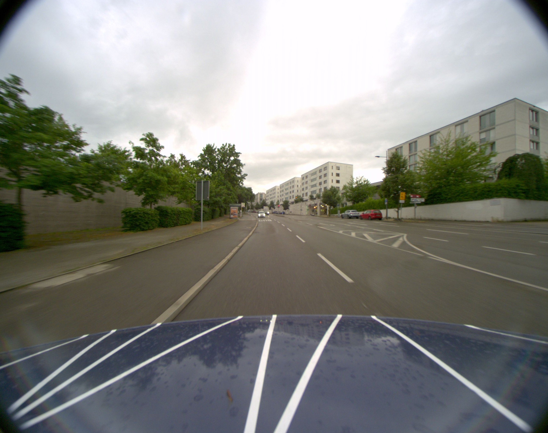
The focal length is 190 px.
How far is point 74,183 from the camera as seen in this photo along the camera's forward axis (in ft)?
24.9

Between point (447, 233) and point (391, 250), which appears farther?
point (447, 233)

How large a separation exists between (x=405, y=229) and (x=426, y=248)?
928 centimetres

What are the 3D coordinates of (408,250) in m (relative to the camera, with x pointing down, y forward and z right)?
(1.33, 8.10, 5.63)

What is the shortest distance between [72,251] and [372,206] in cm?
4294

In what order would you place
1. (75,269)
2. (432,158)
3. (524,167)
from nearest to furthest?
(75,269), (524,167), (432,158)

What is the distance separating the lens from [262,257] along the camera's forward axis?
766 cm

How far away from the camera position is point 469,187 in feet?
71.1

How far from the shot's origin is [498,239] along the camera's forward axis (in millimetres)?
10077

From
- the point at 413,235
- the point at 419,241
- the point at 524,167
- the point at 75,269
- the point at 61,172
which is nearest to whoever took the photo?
the point at 75,269

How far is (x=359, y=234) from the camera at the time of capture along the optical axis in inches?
544

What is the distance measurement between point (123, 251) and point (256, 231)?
10.9m

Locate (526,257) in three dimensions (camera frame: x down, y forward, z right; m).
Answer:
(1.30, 6.38, 8.33)

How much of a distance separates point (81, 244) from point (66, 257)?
9.79 ft

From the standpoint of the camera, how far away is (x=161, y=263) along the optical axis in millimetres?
6223

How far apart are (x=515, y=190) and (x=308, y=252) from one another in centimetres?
2496

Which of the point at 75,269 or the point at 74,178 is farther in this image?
the point at 74,178

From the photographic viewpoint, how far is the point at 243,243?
1068cm

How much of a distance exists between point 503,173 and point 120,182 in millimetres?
38751

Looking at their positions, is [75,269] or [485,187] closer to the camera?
[75,269]

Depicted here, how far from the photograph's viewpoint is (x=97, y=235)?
1185 cm

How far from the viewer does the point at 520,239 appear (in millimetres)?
10105

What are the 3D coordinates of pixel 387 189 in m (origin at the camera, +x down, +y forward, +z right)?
(-3.69, 24.02, 14.05)
